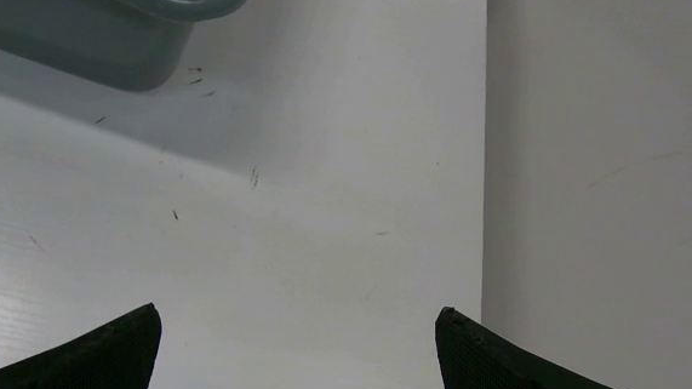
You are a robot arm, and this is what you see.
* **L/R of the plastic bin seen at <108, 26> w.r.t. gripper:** Left
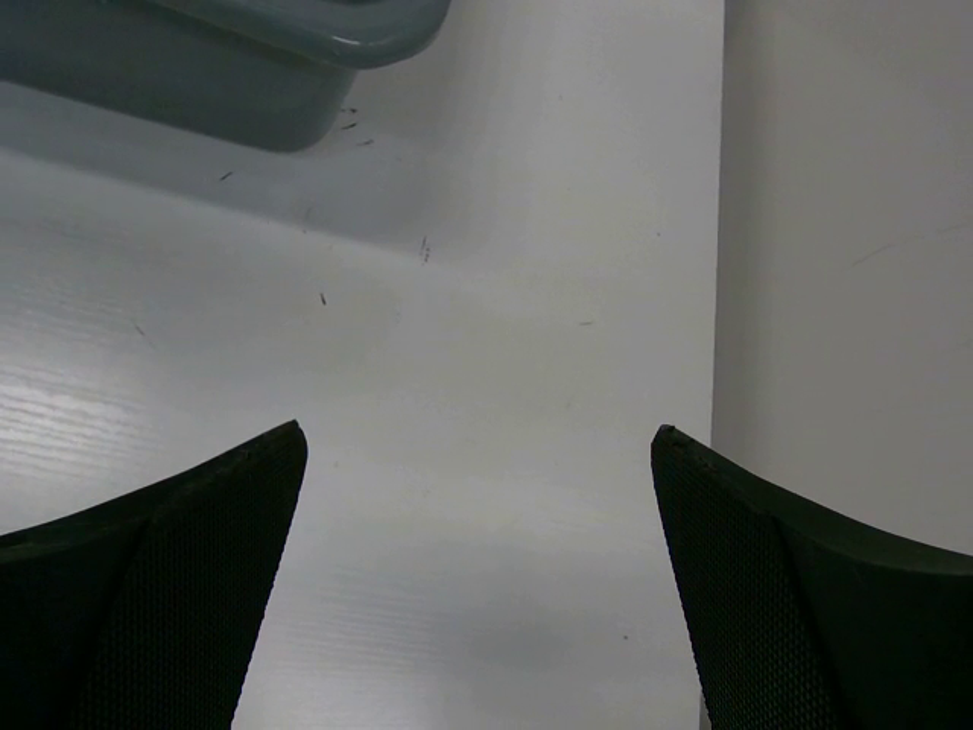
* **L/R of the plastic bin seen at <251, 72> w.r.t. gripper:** Left
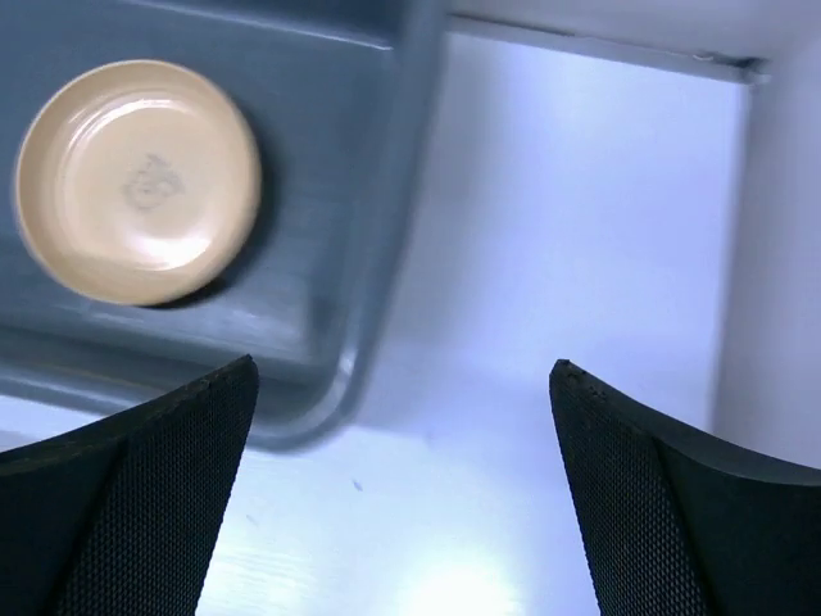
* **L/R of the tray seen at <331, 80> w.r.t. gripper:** Left
